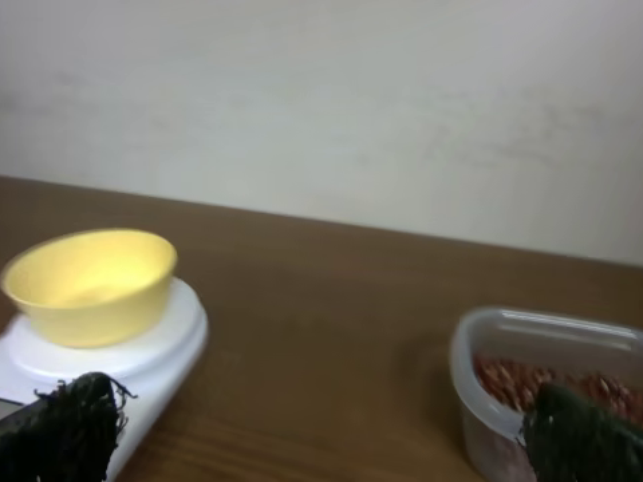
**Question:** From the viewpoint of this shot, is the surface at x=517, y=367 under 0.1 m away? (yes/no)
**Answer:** no

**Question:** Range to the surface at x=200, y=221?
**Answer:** 0.625 m

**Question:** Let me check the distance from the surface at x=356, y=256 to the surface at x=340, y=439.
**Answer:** 0.277 m

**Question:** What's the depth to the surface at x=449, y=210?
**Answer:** 0.603 m

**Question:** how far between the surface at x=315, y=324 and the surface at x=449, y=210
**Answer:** 0.286 m

